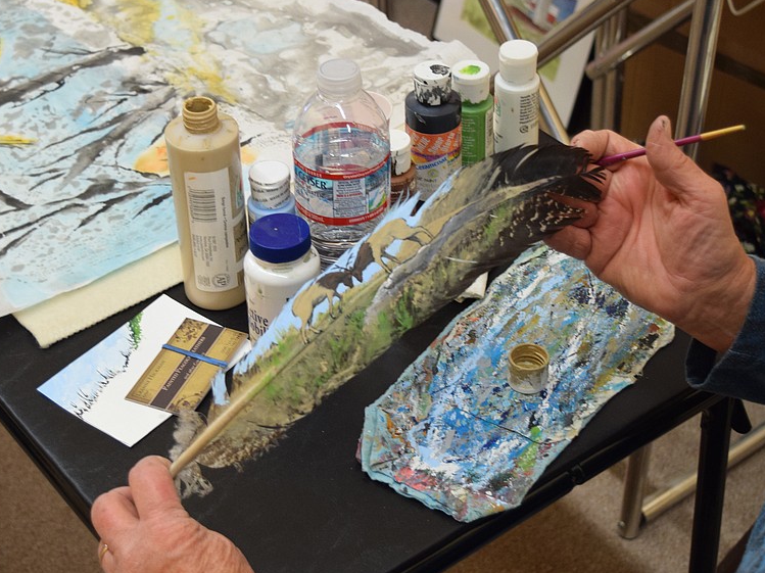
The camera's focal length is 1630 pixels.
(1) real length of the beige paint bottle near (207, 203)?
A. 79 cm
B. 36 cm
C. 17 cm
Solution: C.
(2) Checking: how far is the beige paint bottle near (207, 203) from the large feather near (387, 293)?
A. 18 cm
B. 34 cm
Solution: A.
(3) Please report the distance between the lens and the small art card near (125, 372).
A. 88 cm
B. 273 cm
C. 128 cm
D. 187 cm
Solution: C.
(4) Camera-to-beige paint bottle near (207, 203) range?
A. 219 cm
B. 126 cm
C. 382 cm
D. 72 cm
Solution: B.
